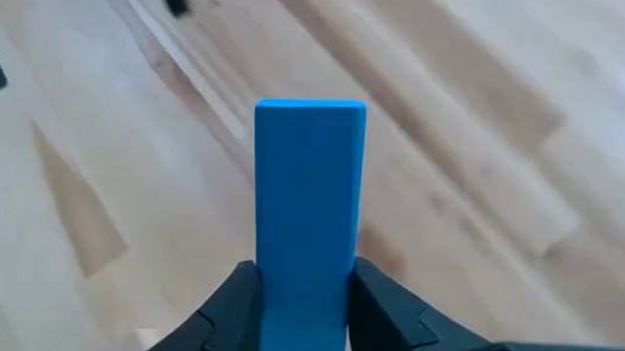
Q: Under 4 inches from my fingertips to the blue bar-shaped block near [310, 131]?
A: Yes
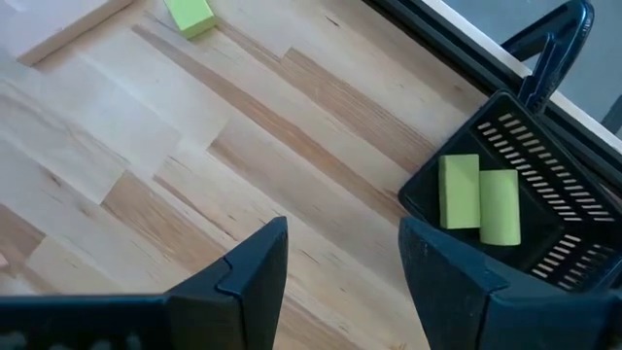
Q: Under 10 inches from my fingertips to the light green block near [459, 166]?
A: Yes
